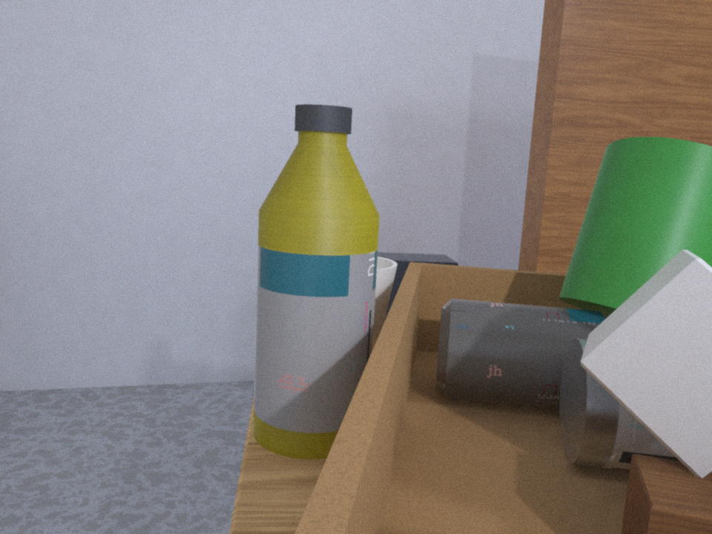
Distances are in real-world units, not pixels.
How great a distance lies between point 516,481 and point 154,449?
212.4 centimetres

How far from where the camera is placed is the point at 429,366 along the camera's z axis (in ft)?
1.547

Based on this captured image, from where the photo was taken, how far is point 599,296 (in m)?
0.373

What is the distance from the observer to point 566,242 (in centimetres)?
176.0

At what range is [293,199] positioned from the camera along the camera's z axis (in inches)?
12.06

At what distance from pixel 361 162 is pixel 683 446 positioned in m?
2.670

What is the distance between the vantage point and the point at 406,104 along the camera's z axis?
2.848 metres

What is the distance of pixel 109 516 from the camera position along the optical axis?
1784 millimetres

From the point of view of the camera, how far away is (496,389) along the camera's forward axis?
38.0 cm

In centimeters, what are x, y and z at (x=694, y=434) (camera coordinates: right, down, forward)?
(12.8, 6.3, 23.2)

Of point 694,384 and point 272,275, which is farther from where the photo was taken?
point 272,275

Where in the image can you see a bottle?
[314,289]

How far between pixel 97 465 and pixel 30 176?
3.994ft

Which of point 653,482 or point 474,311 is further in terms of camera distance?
point 474,311

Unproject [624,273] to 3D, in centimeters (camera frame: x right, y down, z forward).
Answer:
(16.0, 0.4, 36.6)

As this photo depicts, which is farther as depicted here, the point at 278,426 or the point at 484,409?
the point at 484,409

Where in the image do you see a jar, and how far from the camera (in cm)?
(507, 351), 37.4 cm

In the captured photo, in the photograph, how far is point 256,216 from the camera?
2768 mm

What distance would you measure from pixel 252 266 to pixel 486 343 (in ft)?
8.175
